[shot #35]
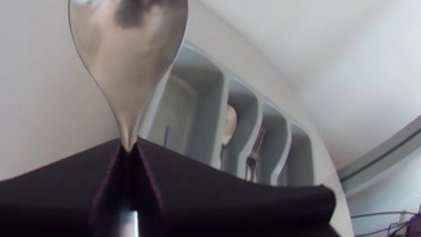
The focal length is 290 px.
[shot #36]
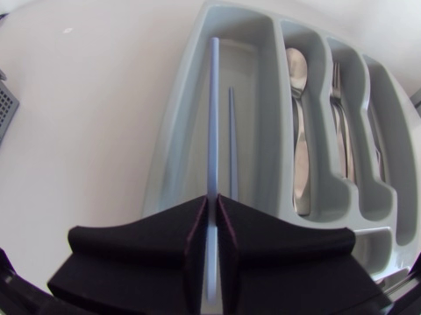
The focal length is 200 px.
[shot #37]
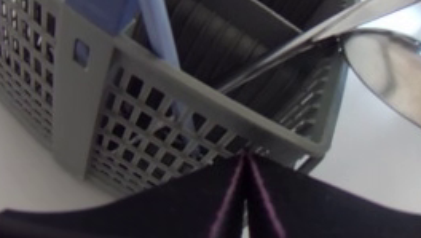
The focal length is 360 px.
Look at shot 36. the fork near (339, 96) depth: 21.5 cm
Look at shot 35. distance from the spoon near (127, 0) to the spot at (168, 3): 1.5 cm
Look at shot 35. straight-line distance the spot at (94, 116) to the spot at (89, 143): 3.4 cm
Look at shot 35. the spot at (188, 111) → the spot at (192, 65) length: 6.2 cm
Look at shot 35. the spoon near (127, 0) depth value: 8.6 cm
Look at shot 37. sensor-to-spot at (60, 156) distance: 17.4 cm
